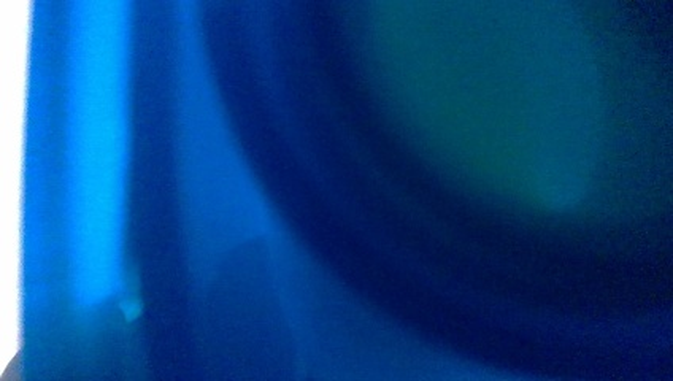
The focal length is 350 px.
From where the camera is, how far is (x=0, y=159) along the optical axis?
186 mm
